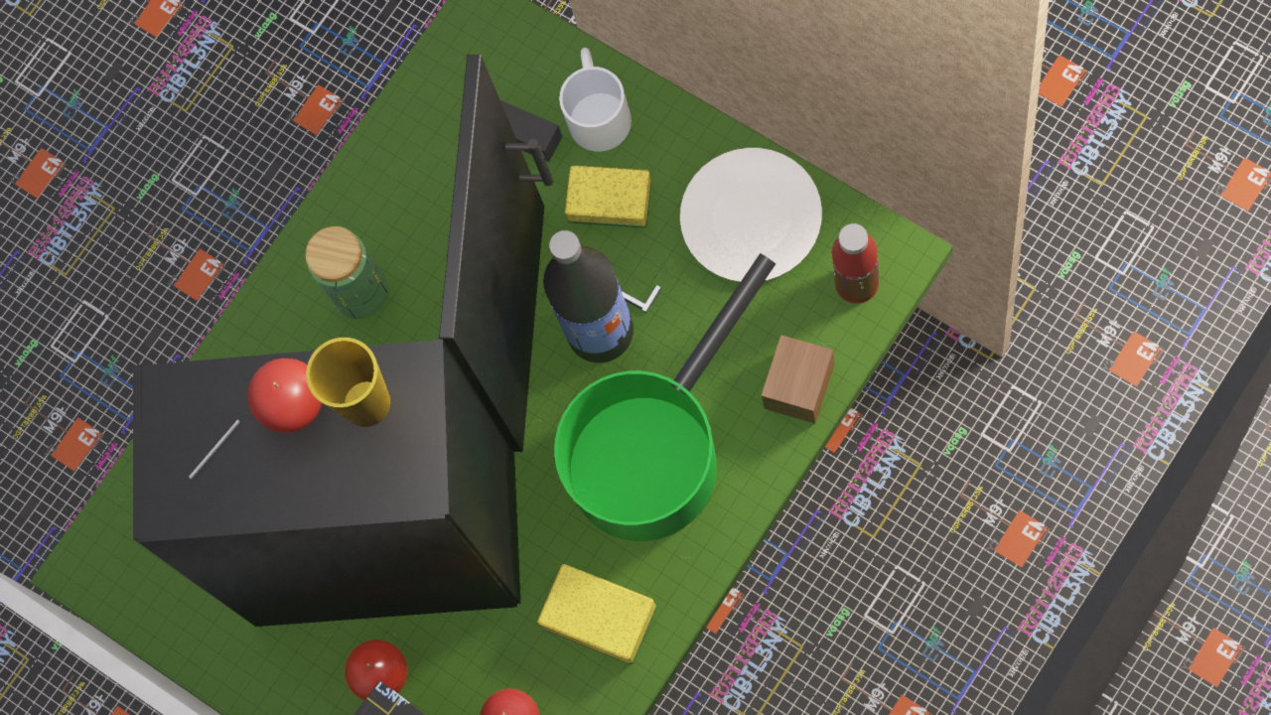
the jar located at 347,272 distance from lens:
277 cm
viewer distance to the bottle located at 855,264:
273 cm
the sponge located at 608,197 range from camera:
288 cm
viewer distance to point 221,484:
240 cm
